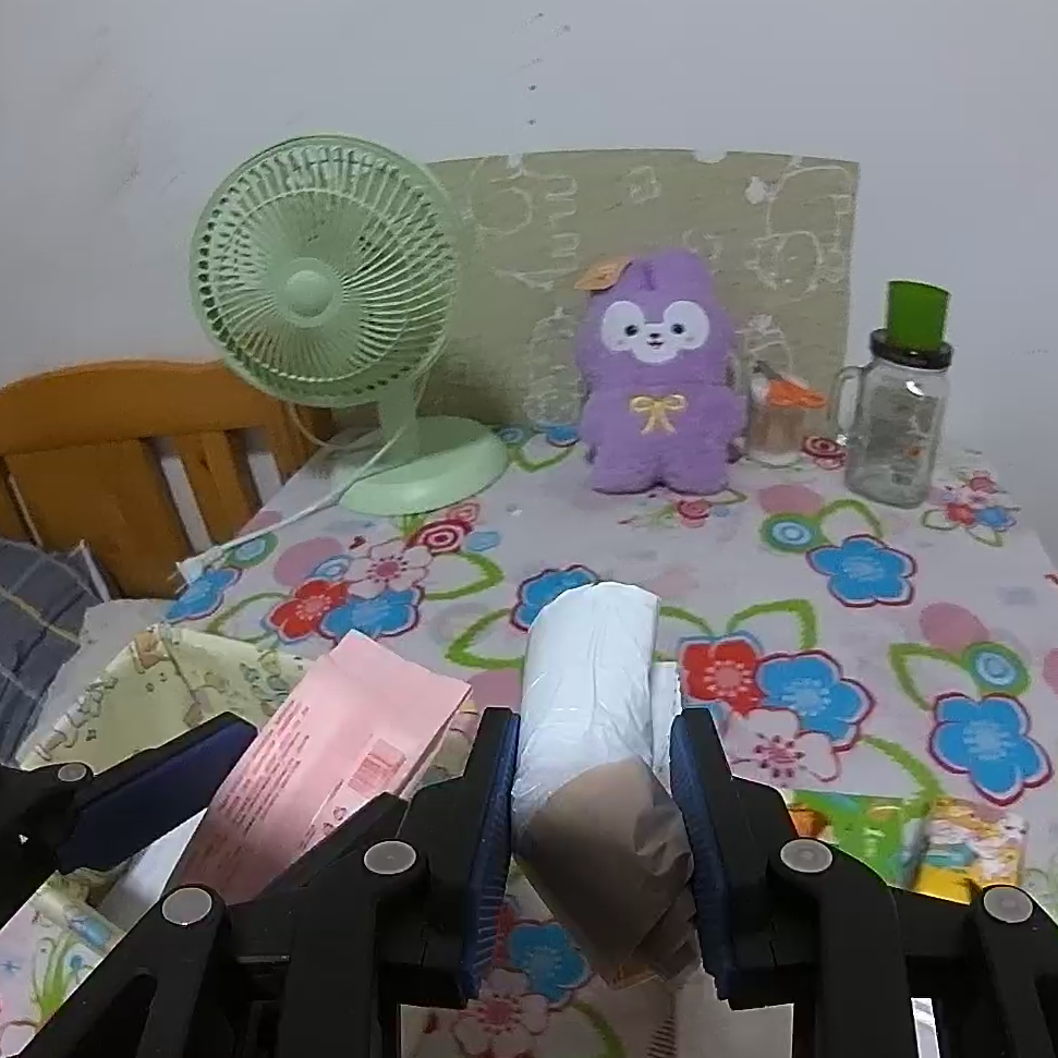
1. If a text caption were centered exactly between the pink packet @ (360,726) and the purple plush, on which side of the caption would the purple plush be: left or right?
right
2. After rotating the image 360 degrees, does the pink packet @ (360,726) appear to the left of the purple plush?
yes
3. If the arm drove the camera straight at either of the pink packet @ (360,726) or the purple plush at the same speed, which would leave more time to stop before impact?
the purple plush
4. If depth keying removed only the more distant of the pink packet @ (360,726) and the purple plush, would the purple plush disappear from the picture?
yes
